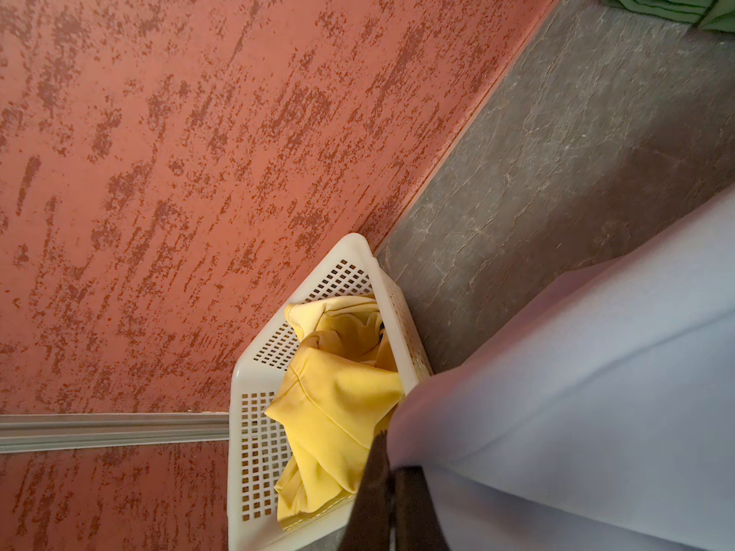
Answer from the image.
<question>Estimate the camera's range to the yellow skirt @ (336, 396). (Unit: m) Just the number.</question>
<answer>0.271</answer>
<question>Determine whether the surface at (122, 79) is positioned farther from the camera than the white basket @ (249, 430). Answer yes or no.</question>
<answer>No.</answer>
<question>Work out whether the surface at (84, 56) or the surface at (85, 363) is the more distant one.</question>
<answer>surface at (85, 363)</answer>
